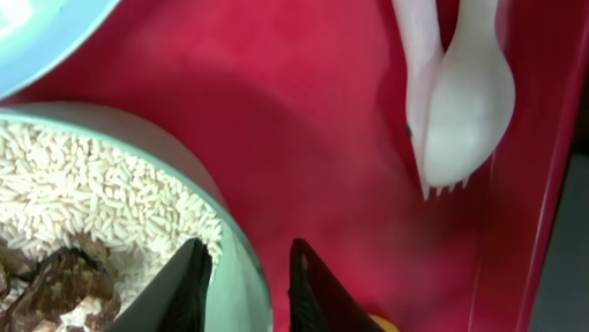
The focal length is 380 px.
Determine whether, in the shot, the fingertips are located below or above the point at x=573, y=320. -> In the shot, the fingertips are above the point at x=573, y=320.
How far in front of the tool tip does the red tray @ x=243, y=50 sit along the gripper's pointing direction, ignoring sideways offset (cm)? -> 4.4 centimeters from the fingertips.
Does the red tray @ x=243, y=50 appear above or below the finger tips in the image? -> In the image, the red tray @ x=243, y=50 is above the finger tips.
